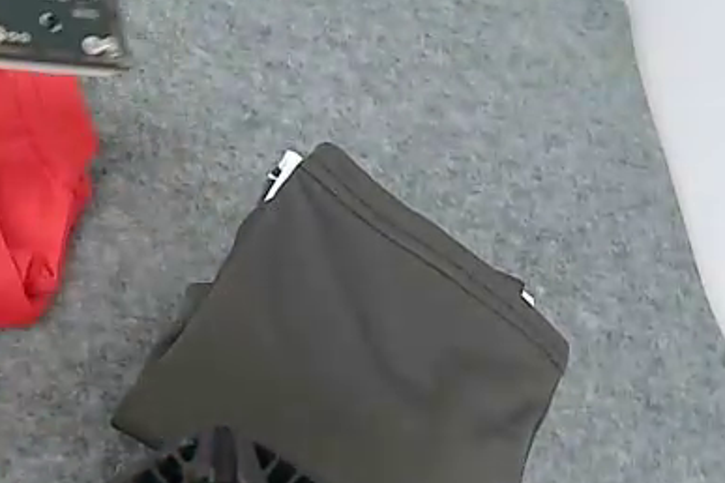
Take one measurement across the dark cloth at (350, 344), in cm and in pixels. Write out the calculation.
True size: about 15.4 cm
Edge pixels: (213, 282), (535, 430)
Size in pixels = sqrt((535 - 213)^2 + (430 - 282)^2) = 354 px
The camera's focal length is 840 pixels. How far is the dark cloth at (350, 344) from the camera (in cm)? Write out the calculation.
Depth = focal length * true size / size in pixels = 840 * 15.4 / 354 = 36.5 cm
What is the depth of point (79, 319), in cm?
34.5
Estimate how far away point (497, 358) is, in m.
0.369
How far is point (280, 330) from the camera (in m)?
0.337
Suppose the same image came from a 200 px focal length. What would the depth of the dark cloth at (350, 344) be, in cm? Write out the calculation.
Depth = focal length * true size / size in pixels = 200 * 15.4 / 354 = 8.7 cm
